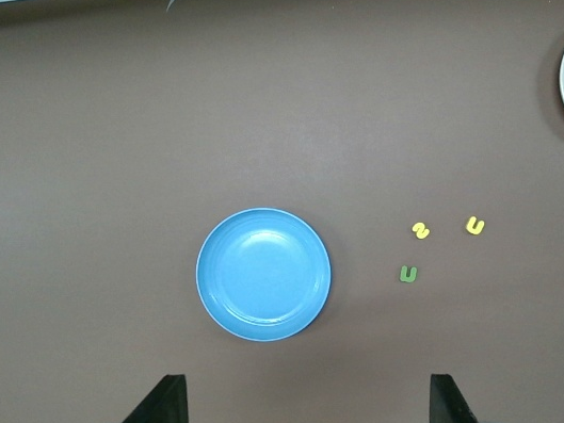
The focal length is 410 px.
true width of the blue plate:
0.199m.
